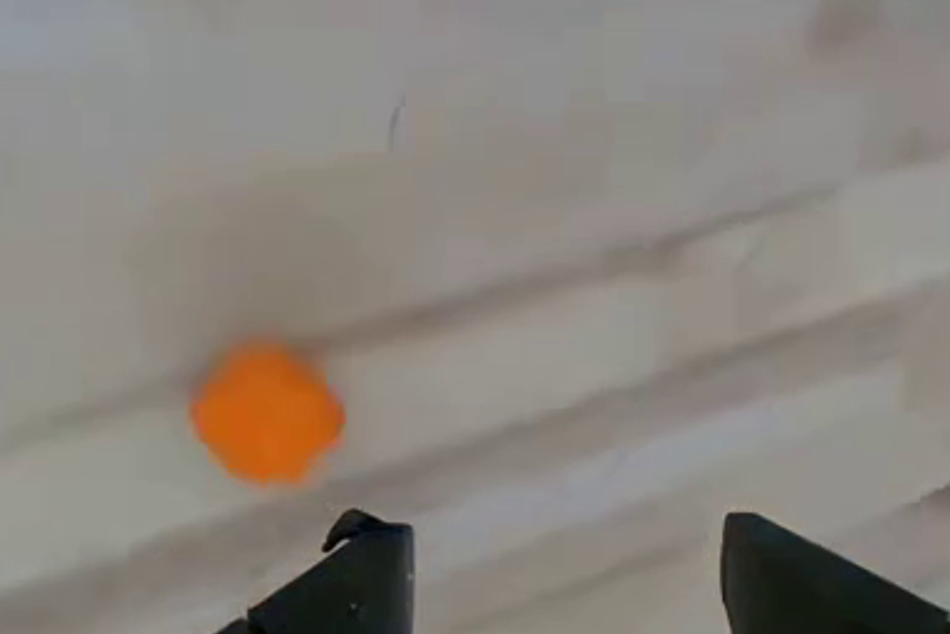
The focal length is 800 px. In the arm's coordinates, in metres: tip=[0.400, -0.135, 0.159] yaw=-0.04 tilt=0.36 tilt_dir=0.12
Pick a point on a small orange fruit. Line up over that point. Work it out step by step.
Small orange fruit: at (268, 409)
Spot straight below the gripper: (350, 326)
Offset right in the image ≈ -0.028 m
Offset up in the image ≈ -0.016 m
Image right, in the arm's axes = (cos(yaw), sin(yaw)) = (cos(-0.04), sin(-0.04)) = (0.999, -0.040)
Image up, in the arm's axes = (-sin(yaw), cos(yaw)) = (0.040, 0.999)
Move = offset right · image right + offset up · image up = -0.028 · (0.999, -0.040) + (-0.016) · (0.040, 0.999) = (-0.029, -0.015) m
New position = tip + move = (0.400, -0.135) + (-0.029, -0.015) = (0.371, -0.150) m
Length of the move = √((-0.029)² + (-0.015)²) = 0.033 m
Already lined up (within 0.02 m)? 0.033 ≥ 0.02, so no
